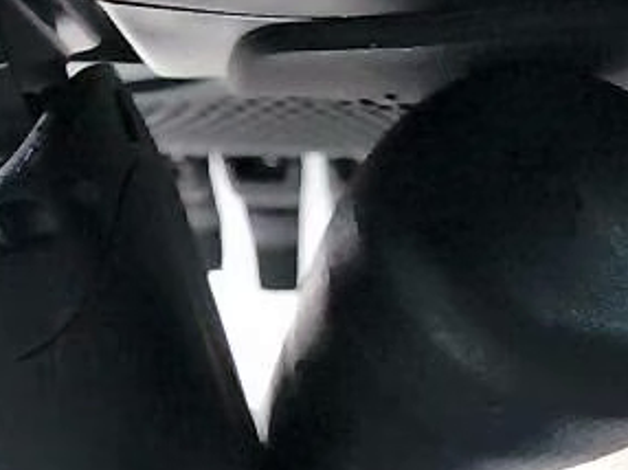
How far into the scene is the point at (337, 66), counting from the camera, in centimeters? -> 7
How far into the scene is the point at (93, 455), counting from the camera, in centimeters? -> 6
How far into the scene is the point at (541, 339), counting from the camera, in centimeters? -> 6
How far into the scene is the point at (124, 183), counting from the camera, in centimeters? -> 7
